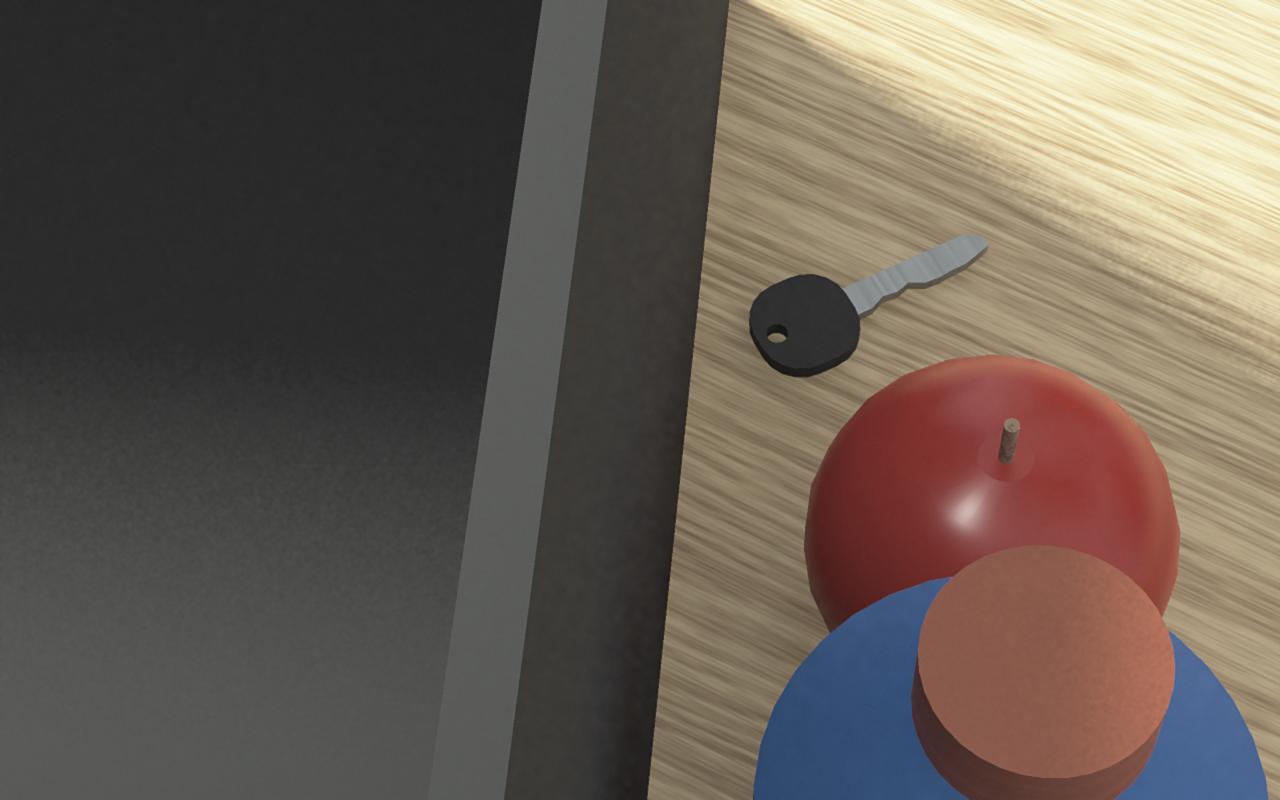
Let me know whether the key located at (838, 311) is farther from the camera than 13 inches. Yes
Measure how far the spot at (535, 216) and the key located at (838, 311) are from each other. 10.0 inches
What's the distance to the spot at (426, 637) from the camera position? 19.5 inches
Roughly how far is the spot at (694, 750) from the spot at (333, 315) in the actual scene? 4.3 inches
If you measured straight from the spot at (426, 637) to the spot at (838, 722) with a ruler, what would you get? 5.7 inches
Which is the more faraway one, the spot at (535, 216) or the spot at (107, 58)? The spot at (107, 58)
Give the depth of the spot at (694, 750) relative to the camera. 19.2 inches
